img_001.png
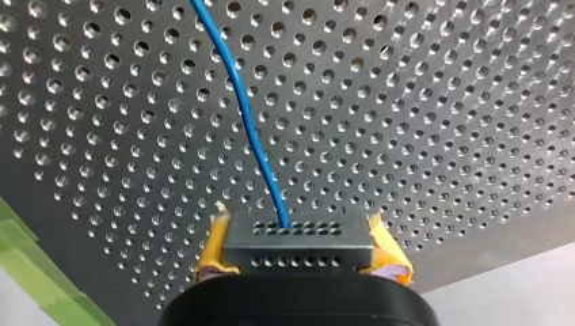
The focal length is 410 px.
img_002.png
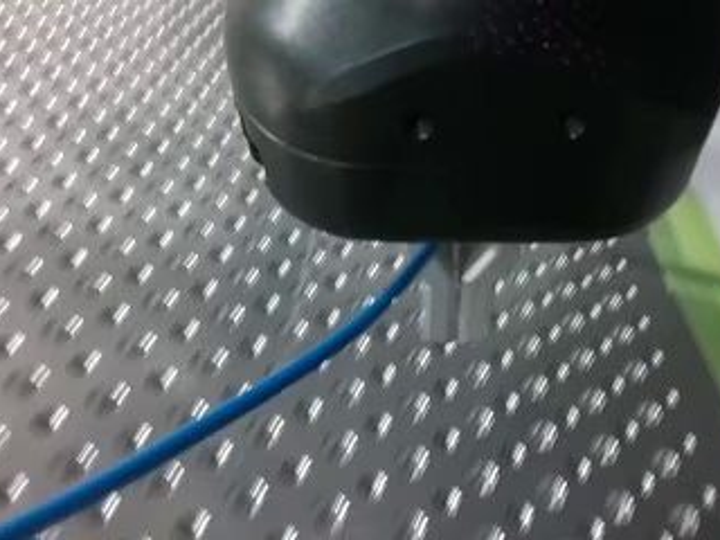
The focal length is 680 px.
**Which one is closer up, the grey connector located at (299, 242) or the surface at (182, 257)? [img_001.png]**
the grey connector located at (299, 242)

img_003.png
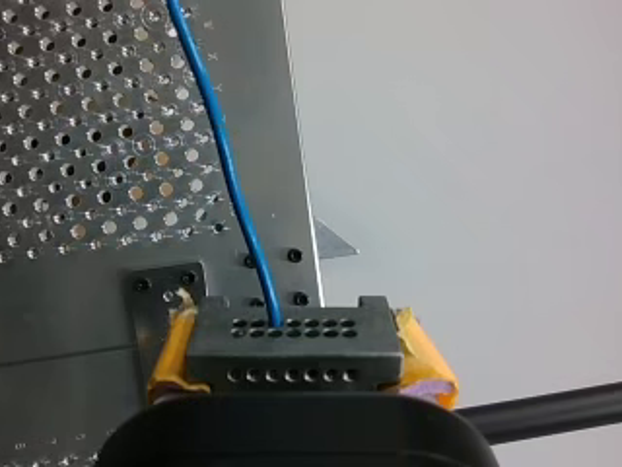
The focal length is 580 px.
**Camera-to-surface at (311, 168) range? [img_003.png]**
roughly 41.5 centimeters

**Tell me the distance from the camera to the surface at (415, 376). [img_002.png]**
roughly 20.9 centimeters

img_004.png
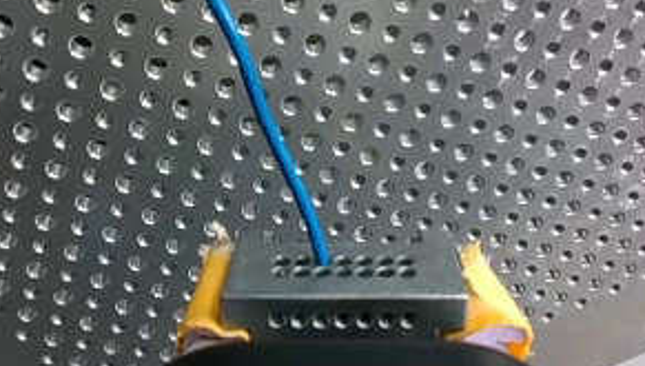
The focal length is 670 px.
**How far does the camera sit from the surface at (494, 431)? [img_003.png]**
roughly 44.3 centimeters

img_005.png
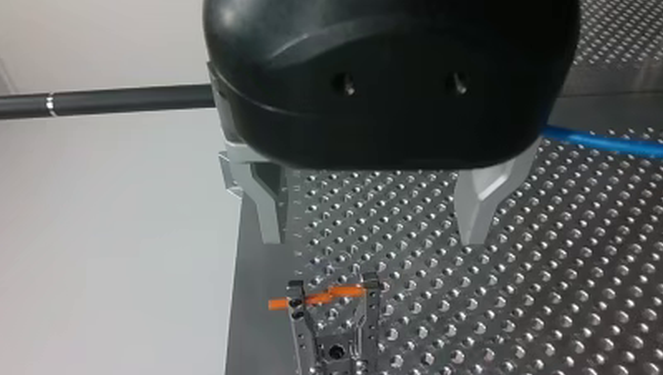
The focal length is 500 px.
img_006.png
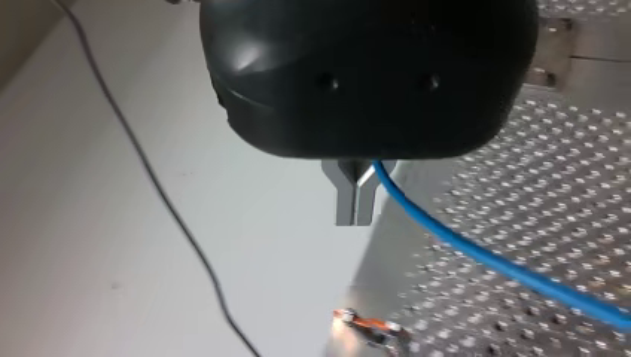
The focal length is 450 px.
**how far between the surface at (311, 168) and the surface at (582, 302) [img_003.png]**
roughly 23.0 centimeters

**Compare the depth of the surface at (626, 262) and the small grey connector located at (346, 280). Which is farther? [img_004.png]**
the surface at (626, 262)

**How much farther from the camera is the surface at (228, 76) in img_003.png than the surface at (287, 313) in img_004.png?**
27.3 centimeters

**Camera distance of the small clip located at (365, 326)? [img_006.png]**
roughly 24.3 centimeters

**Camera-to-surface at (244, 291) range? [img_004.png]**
roughly 11.1 centimeters

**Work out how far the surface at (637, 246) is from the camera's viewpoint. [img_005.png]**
roughly 39.1 centimeters

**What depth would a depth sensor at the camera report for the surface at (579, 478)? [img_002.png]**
roughly 19.0 centimeters

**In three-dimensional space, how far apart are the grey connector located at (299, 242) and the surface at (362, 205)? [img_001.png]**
roughly 23.6 centimeters

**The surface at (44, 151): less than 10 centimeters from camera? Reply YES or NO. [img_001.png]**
NO

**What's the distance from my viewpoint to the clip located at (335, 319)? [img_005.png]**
roughly 35.2 centimeters

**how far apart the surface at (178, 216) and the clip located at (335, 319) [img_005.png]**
roughly 19.9 centimeters

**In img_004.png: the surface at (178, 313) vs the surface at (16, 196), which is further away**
the surface at (178, 313)

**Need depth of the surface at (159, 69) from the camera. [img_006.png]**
roughly 181.7 centimeters

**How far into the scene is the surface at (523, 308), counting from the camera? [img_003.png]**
roughly 45.0 centimeters

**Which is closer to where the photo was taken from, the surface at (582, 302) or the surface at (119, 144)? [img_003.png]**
the surface at (119, 144)

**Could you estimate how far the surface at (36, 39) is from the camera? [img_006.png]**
roughly 216.2 centimeters

